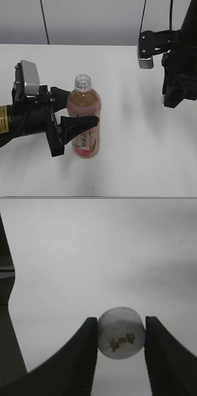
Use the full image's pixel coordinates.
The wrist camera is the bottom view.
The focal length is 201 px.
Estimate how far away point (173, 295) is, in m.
0.253
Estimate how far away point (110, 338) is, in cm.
11.2
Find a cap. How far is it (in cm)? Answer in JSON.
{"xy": [121, 333], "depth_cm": 11.1}
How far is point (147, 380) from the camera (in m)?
0.295
